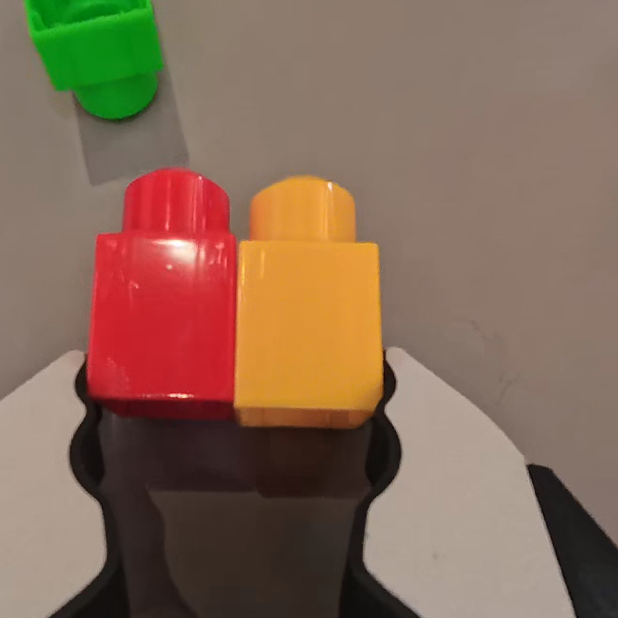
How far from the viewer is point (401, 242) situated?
17.2 centimetres

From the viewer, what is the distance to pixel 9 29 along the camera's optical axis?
0.619 feet

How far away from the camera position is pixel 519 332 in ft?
0.538

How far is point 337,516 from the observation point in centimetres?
13.8

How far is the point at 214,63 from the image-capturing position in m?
0.190

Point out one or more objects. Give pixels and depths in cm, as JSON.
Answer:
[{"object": "glossy red block", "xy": [162, 317], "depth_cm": 11.3}]

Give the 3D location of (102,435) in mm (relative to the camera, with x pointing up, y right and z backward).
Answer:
(-36, -58, -140)

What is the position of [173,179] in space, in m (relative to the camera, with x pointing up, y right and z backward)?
(0.029, -0.033, -0.129)

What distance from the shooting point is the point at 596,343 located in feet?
0.541

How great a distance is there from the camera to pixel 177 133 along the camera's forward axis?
179 millimetres

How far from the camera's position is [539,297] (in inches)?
6.64
